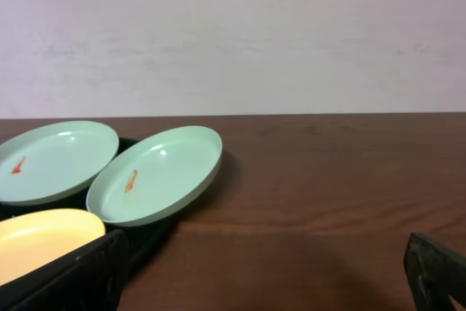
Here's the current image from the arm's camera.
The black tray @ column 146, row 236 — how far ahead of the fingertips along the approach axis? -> 0.166 m
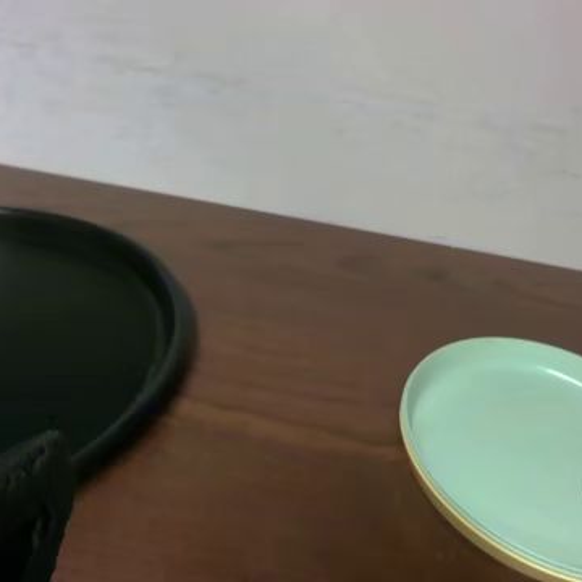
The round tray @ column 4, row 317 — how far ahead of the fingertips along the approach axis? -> 0.264 m
